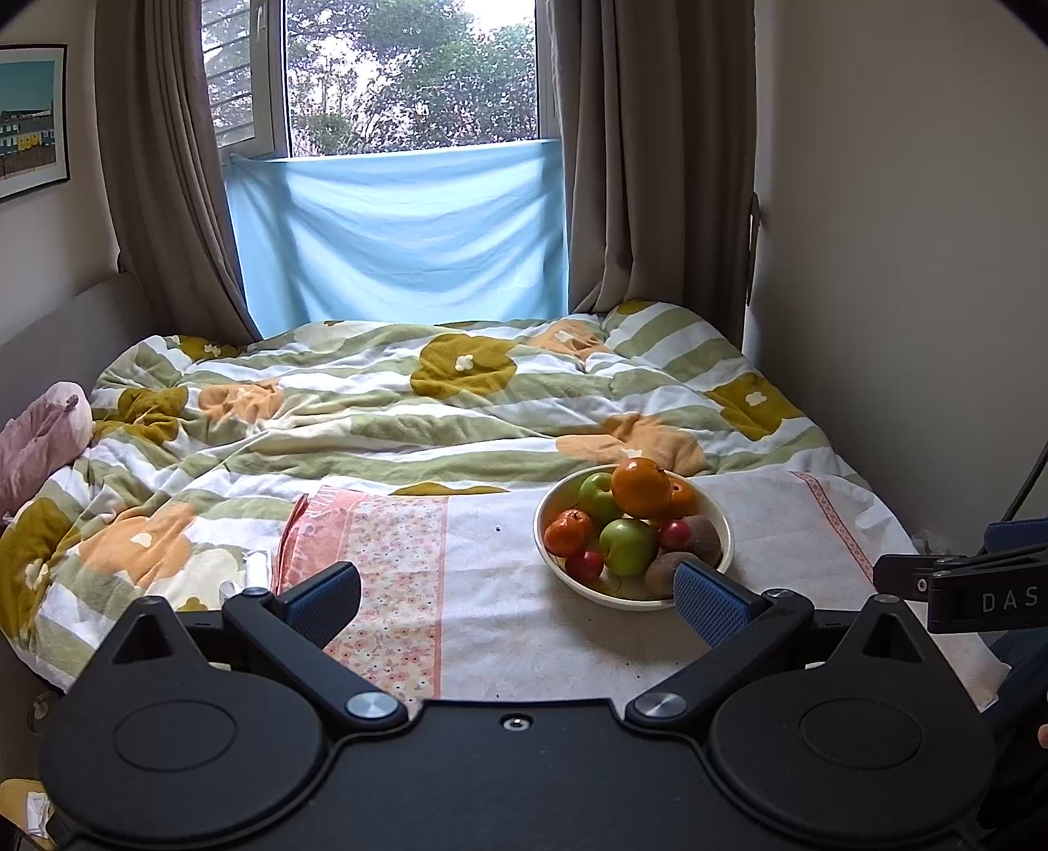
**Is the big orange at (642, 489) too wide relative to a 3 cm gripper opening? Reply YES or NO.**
YES

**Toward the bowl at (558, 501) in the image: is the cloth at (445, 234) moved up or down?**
Down

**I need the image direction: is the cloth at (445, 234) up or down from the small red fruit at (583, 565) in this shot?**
Up

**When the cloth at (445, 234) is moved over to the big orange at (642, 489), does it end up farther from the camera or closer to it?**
Closer

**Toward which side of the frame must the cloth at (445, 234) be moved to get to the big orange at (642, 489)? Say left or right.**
Right

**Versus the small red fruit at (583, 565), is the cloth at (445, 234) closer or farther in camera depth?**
Farther

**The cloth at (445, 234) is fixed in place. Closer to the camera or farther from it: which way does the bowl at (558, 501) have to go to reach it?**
Farther

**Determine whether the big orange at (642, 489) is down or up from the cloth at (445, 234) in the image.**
Down

